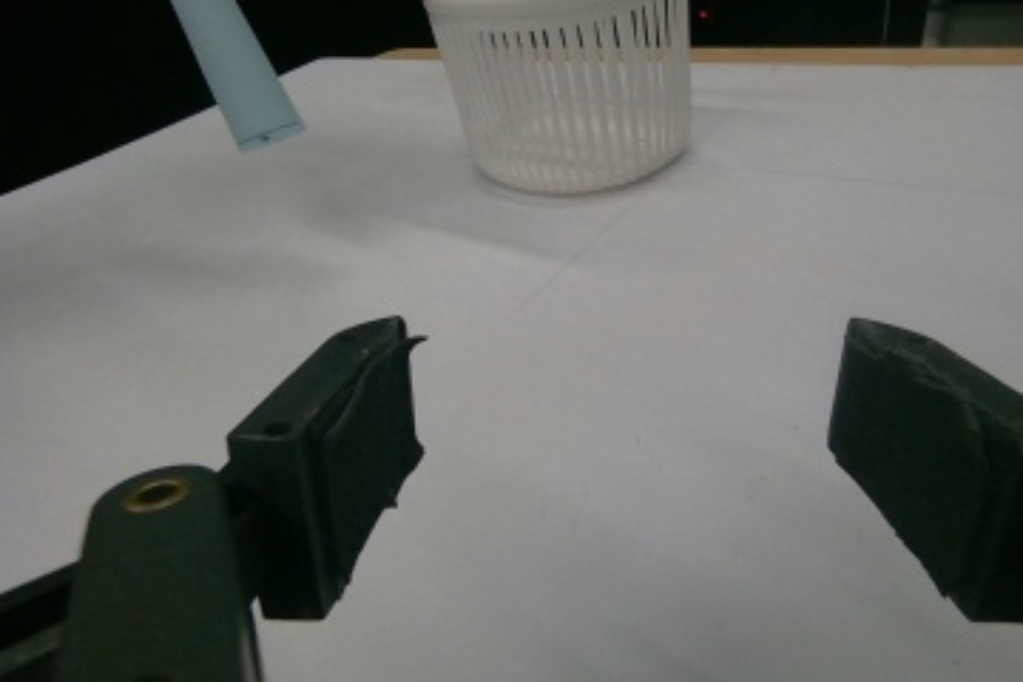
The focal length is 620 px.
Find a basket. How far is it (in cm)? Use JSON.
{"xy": [566, 69], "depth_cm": 27.3}
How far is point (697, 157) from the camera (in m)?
0.324
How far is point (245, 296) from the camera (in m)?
0.291
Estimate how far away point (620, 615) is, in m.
0.145
